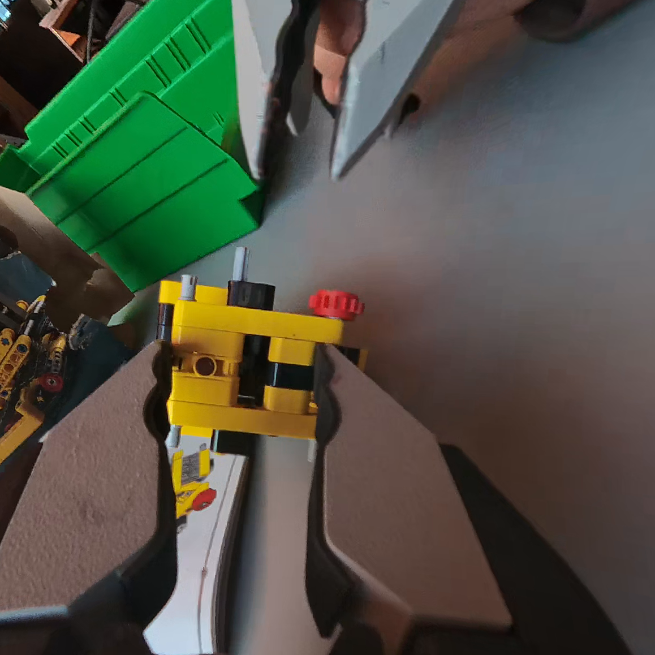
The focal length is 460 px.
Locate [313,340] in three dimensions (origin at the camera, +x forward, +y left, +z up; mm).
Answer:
(148, 6, -5)

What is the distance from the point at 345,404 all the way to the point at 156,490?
4.7 cm

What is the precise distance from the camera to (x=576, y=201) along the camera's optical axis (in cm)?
19.7

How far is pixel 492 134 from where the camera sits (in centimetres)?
24.4

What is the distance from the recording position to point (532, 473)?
14.3 cm

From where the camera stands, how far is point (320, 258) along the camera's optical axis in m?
0.253

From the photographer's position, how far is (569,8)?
0.255 m

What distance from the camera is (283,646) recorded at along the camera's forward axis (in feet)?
0.458

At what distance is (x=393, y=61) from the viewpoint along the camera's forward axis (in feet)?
0.457

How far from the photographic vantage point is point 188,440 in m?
0.212

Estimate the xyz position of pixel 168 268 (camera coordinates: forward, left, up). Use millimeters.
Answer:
(323, 117, 41)

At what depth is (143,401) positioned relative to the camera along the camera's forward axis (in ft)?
0.315

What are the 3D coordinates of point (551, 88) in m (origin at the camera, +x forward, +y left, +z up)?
(0.243, -0.095, 0.103)
